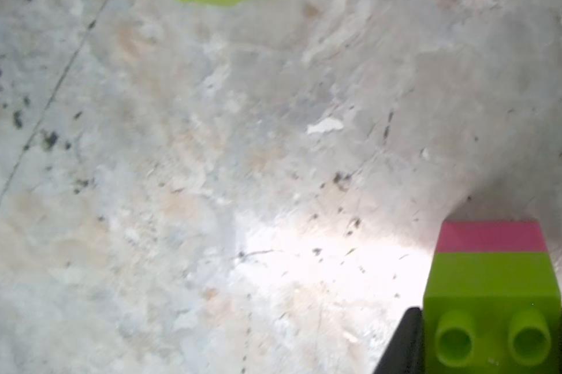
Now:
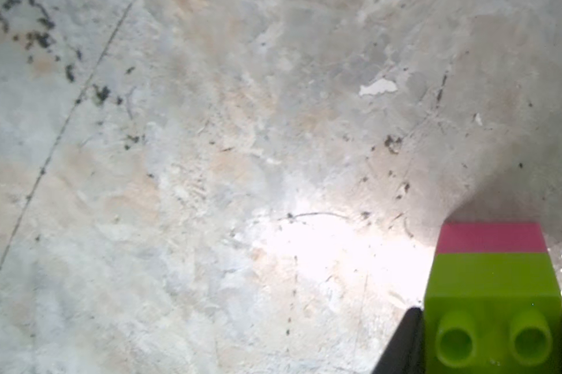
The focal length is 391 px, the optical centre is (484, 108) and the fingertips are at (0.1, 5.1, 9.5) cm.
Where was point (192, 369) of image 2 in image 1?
out of view
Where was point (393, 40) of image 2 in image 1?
[339, 79]
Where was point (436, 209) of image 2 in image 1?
[387, 244]
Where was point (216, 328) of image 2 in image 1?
[171, 368]
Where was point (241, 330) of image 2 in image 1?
[196, 370]
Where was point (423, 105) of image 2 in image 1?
[370, 142]
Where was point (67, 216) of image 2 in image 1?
[18, 262]
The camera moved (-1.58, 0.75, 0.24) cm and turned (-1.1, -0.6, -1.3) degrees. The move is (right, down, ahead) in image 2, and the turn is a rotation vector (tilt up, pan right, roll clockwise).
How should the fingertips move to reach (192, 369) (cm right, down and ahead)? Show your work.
Match in image 1: out of view, so can't triangulate
Depth ≈ 13.2 cm
Right of the camera ≈ -9.9 cm
Down from the camera ≈ 8.3 cm
Offset = (right, down, depth) - fingertips = (-9.9, 8.3, 13.2) - (0.1, 5.1, 9.5) = (-10.0, 3.2, 3.7) cm
Between the fingers? no
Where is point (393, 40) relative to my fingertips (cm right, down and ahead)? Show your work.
Match in image 1: (339, 79)
Lens distortion: small
Without the rotation = (339, 79) rotated by (1.1, 0.6, 1.3) degrees = (344, 68)
Shift in x = 344 - 393 = -49 px
Pixels from centre = 344 - 484 = -140 px
Depth = (focal length × move right - pixels from centre × move ahead) / shift = (391 × (-1.58) - (-140) × 0.24) / (-49) = (-617.78 - (-33.6)) / (-49) = -584.18 / (-49) = 11.9 cm
Right of the camera ≈ -2.8 cm
Down from the camera ≈ -1.9 cm
Offset = (right, down, depth) - fingertips = (-2.8, -1.9, 11.9) - (0.1, 5.1, 9.5) = (-2.9, -7.0, 2.4) cm
Between the fingers? no
